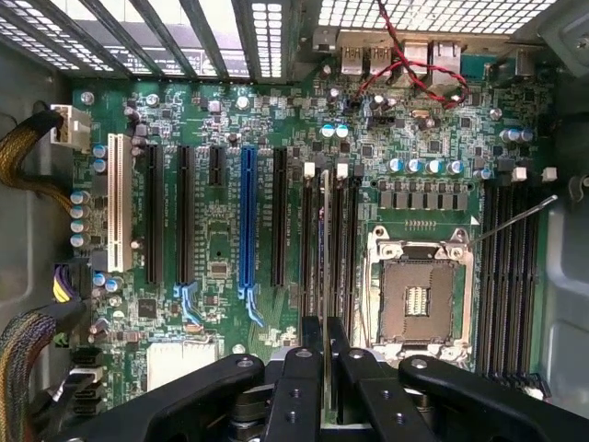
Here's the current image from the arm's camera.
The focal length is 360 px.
Operator: How much further away from here is point (228, 332) than point (439, 62)? Answer in cm. Round it. Number only.
Robot: 3
Operator: Next, the distance between the processor socket seen at (416, 299) and point (20, 41). Answer in cm. Round it. Number only.
Robot: 27
Operator: Quick one: the processor socket seen at (416, 299) or point (20, 41), which is farther out from the camera?
Robot: processor socket seen at (416, 299)
Operator: What's the camera's distance to point (91, 271)? Answer in cm. Round it. Number only.
Robot: 24
Operator: If I'm looking through this camera, how far away is point (509, 239)? Answer in cm. Round it. Number only.
Robot: 25
Operator: What's the distance from my viewpoint to point (507, 296)? Answer in cm. Round it. Number only.
Robot: 25
